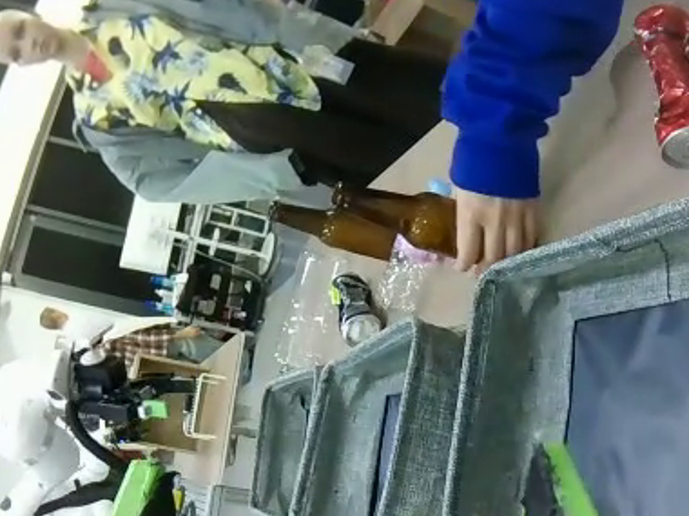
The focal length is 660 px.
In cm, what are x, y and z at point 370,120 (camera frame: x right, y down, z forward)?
(6.2, -32.4, 152.1)

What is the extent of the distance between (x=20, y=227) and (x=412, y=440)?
6.06m

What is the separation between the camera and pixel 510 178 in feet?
1.82

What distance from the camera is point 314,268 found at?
1.26 meters

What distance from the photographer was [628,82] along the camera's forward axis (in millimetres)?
524

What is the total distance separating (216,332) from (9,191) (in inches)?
102.78

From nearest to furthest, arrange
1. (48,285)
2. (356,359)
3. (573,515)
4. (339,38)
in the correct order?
(573,515), (356,359), (339,38), (48,285)

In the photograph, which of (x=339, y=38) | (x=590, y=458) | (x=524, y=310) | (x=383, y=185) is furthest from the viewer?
(x=339, y=38)

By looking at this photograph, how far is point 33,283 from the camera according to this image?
563.8cm

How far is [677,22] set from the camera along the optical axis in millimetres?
429

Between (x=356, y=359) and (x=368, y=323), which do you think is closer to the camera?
(x=356, y=359)

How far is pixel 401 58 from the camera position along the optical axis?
1583 mm

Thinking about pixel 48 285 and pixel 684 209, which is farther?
pixel 48 285

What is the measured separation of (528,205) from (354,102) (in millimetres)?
994

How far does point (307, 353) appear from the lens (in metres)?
1.18

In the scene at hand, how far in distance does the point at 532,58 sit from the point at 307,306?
819mm

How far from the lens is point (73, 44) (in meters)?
1.49

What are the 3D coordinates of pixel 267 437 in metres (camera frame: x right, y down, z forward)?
(-0.132, 0.308, 1.094)

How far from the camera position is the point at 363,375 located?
0.82 m

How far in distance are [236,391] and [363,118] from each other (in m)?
1.31

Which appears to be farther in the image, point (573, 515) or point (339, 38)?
point (339, 38)

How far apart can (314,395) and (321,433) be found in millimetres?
50

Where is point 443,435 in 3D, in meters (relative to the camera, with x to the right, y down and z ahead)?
(0.086, 0.153, 0.549)
